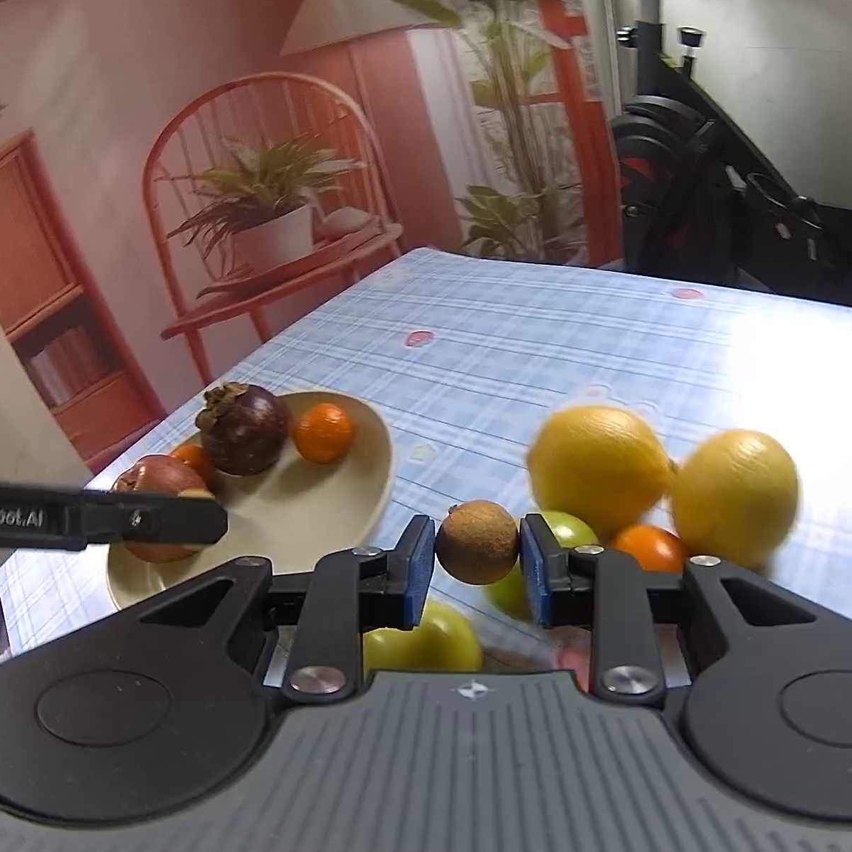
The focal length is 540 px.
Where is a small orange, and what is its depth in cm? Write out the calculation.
Location: (324, 432)
Edge pixels: (301, 456), (346, 412)
Size in the image = sqrt((346 - 301)^2 + (456 - 412)^2) = 63 px
Physical size ≈ 3.9 cm
Distance from the camera = focal length * physical size / size in the image = 540 * 3.9 / 63 = 33.4 cm
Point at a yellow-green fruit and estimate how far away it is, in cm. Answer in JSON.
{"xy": [735, 490], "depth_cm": 17.9}
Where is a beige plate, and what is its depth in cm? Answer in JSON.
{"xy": [297, 512], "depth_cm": 29.4}
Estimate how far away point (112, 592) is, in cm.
23.6
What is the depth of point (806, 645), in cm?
5.5
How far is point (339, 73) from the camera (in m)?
0.765
